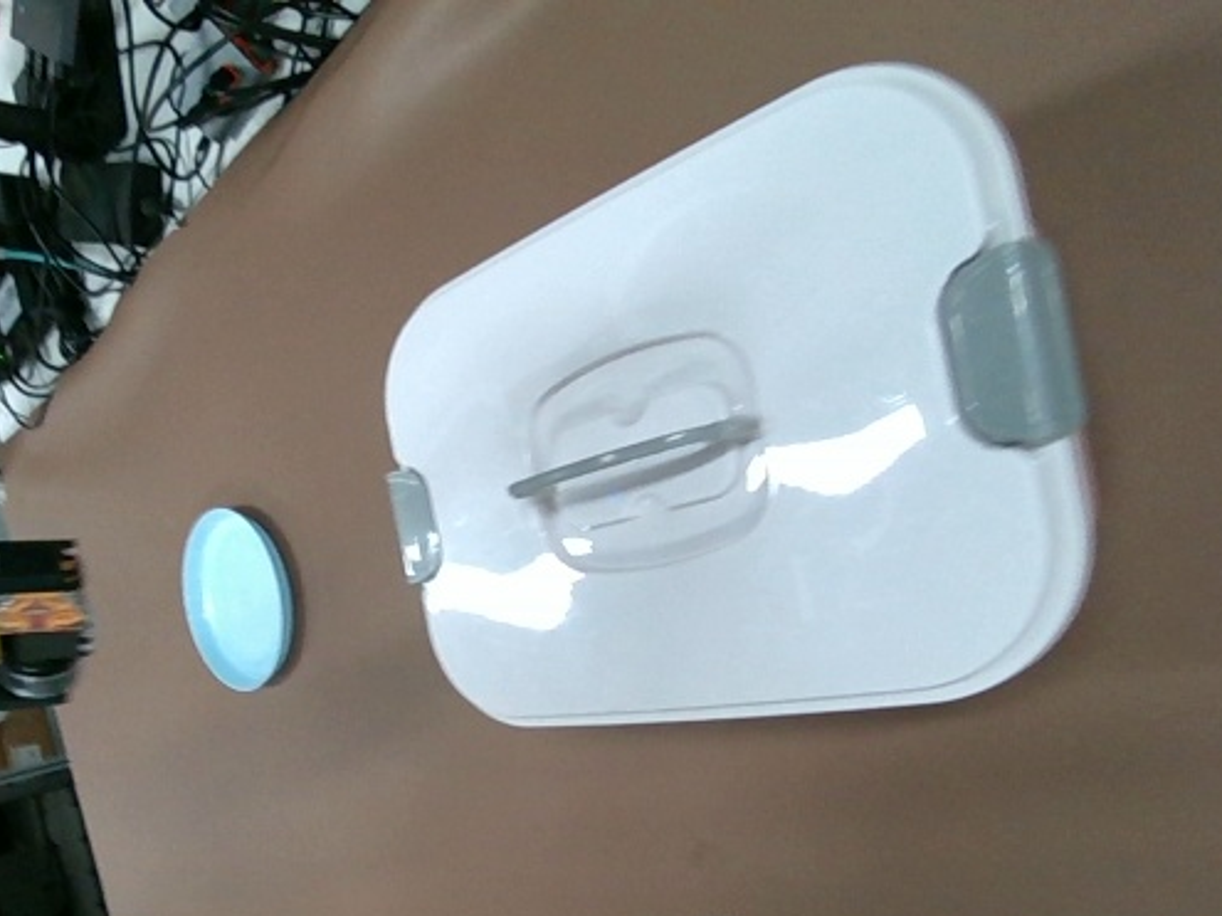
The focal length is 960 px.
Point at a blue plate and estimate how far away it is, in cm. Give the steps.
Location: (235, 574)
Edges: (238, 512), (238, 690)
Size in the image = 690 − 512 = 178 px
Real size ≈ 18.7 cm
Distance = focal length × real size ÷ size in the image = 960 × 18.7 ÷ 178 = 100.9 cm
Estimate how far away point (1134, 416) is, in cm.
42.4
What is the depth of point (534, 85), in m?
0.630
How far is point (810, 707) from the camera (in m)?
0.393
